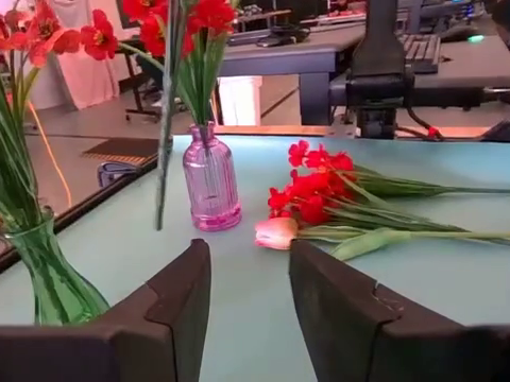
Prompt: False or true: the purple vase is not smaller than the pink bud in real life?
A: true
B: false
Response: A

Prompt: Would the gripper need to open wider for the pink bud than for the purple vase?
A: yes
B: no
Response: B

